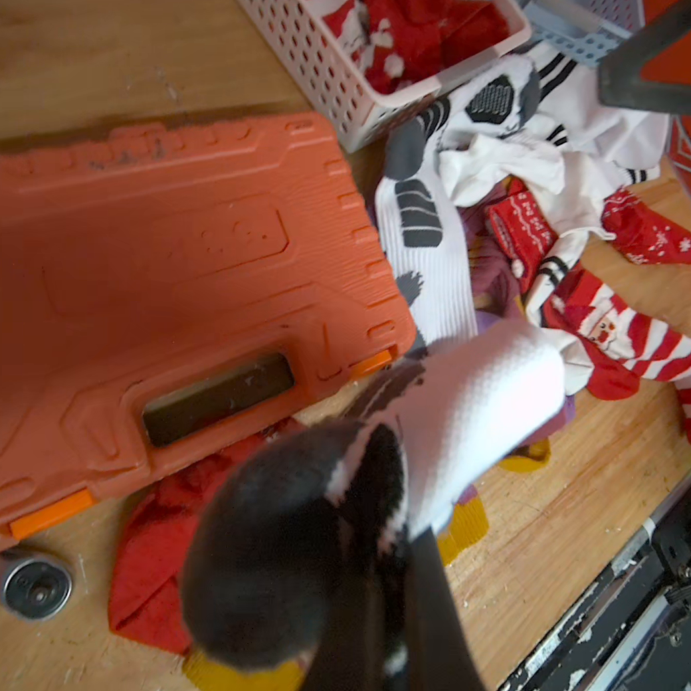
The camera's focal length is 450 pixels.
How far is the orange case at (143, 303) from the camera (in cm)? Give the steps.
Real span ≈ 19.0 cm
Edge pixels: (105, 137), (181, 468)
Span in pixels = √((181 - 105)² + (468 - 137)²) = 340 px
Distance from the camera = focal length × real span / span in pixels = 450 × 19.0 / 340 = 25.1 cm
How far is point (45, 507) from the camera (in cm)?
21.7
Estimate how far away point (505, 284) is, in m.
0.39
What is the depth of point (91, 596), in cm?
25.3
